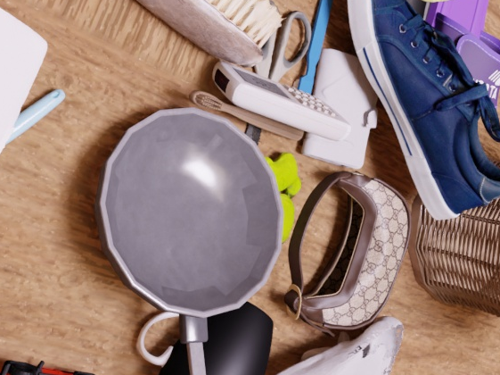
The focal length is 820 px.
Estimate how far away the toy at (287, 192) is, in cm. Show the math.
Edge pixels: (269, 156), (286, 240)
Real size across the view ≈ 8.3 cm
Size in the image = sqrt((286 - 269)^2 + (240 - 156)^2) = 86 px
Depth = focal length * real size / size in the image = 820 * 8.3 / 86 = 79.1 cm
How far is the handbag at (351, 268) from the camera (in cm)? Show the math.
Edge pixels: (346, 171), (346, 332)
Real size across the view ≈ 16.4 cm
Size in the image = 332 - 171 = 161 px
Depth = focal length * real size / size in the image = 820 * 16.4 / 161 = 83.5 cm
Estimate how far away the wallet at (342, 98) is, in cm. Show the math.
Edge pixels: (354, 56), (332, 164)
Real size across the view ≈ 11.5 cm
Size in the image = sqrt((354 - 332)^2 + (164 - 56)^2) = 110 px
Depth = focal length * real size / size in the image = 820 * 11.5 / 110 = 85.7 cm
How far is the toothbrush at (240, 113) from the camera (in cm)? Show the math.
Edge pixels: (190, 95), (302, 136)
Real size across the view ≈ 11.1 cm
Size in the image = sqrt((302 - 190)^2 + (136 - 95)^2) = 119 px
Depth = focal length * real size / size in the image = 820 * 11.1 / 119 = 76.5 cm
